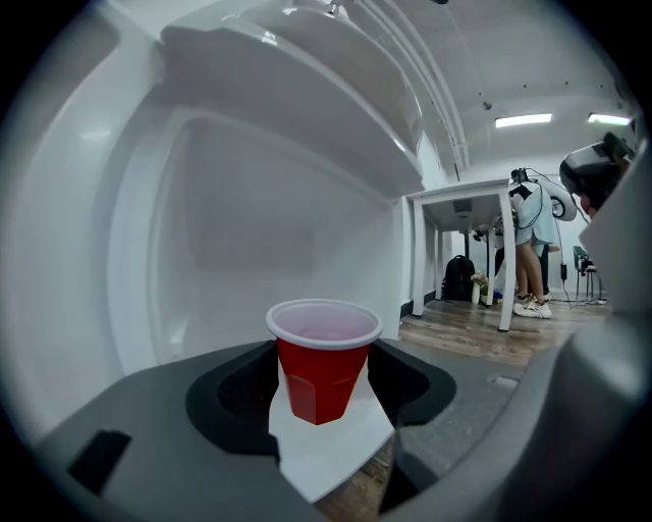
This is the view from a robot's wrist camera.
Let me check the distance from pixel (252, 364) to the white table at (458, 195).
105.6cm.
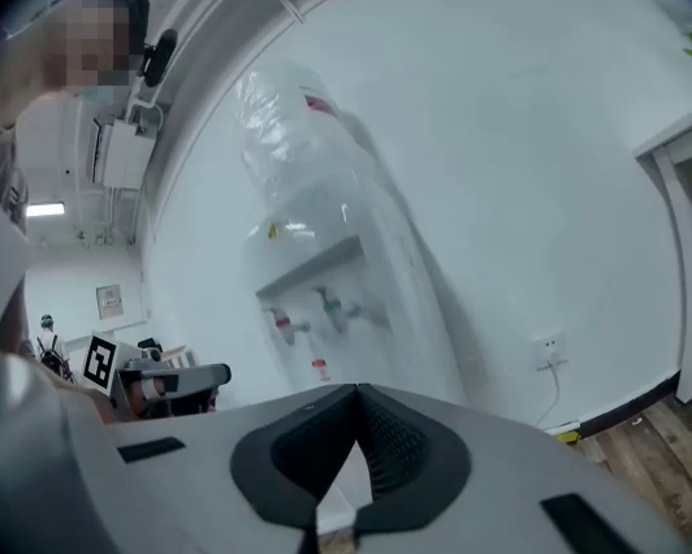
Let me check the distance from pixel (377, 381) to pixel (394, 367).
4.3cm.
